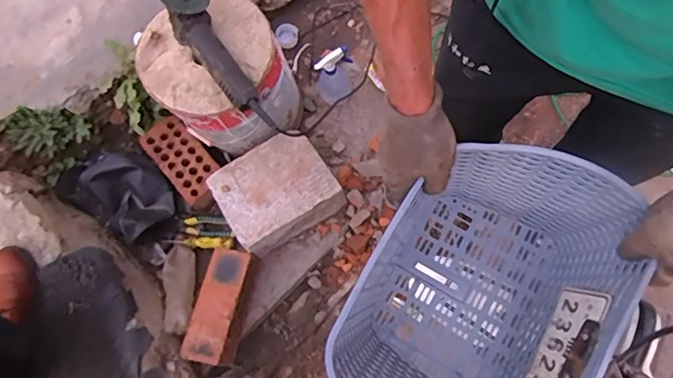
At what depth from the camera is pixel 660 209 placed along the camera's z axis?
461 millimetres

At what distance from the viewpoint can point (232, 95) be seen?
1.00 metres

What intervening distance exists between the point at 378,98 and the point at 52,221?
814 mm

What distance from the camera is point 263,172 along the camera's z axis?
3.847 feet

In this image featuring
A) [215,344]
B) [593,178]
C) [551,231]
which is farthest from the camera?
[215,344]

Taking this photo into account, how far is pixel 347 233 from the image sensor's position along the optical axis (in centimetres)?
125.9

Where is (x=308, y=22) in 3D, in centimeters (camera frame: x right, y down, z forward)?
(-7.7, -48.9, 145.9)

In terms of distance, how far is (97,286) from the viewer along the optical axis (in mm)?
1111

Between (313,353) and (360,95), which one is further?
(360,95)

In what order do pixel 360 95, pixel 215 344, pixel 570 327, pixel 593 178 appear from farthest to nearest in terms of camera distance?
1. pixel 360 95
2. pixel 215 344
3. pixel 570 327
4. pixel 593 178

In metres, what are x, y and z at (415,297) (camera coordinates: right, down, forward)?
(0.115, 0.151, 0.725)

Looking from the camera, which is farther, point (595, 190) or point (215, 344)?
point (215, 344)

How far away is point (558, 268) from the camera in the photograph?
69.1cm

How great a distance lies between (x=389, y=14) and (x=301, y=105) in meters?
0.94

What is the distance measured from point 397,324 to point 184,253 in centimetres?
70.8

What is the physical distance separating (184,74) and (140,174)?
1.067 feet

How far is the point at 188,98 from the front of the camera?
1.05 metres

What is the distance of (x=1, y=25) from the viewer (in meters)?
1.27

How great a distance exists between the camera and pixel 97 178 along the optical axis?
125.1 centimetres

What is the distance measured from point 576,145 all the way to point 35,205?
112.0 cm

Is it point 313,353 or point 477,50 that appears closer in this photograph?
point 477,50

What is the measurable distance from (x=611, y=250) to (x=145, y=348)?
3.033 ft

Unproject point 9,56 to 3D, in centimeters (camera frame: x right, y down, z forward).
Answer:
(-74.8, -31.3, 123.5)
